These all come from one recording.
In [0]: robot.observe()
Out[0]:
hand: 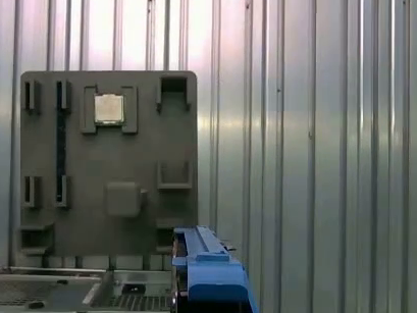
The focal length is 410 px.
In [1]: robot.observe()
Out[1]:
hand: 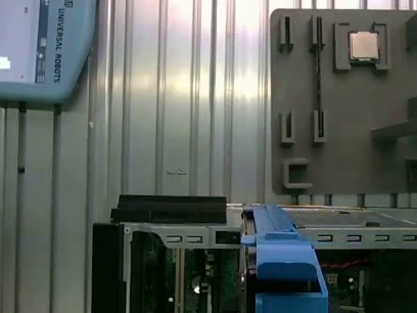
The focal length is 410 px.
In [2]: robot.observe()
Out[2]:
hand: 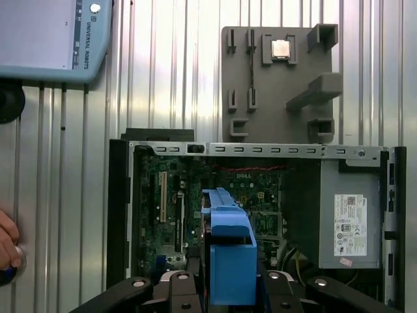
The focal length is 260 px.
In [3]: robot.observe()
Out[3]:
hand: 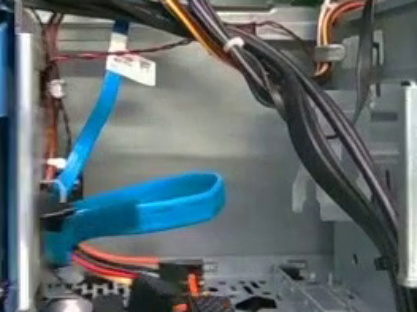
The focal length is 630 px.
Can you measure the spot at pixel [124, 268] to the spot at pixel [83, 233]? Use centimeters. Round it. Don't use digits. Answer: Three centimetres
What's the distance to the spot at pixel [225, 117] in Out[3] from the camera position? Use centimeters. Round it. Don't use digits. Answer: Thirty-six centimetres
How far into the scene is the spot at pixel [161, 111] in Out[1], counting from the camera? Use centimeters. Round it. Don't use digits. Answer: Forty-nine centimetres
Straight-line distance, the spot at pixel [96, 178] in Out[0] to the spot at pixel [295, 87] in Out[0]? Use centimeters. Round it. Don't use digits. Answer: Twenty-seven centimetres
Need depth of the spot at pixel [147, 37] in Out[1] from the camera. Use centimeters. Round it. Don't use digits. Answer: Forty-nine centimetres
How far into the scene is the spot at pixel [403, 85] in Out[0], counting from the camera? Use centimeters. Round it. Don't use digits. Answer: Fifty-three centimetres
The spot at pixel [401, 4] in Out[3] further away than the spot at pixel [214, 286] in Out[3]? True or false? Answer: False
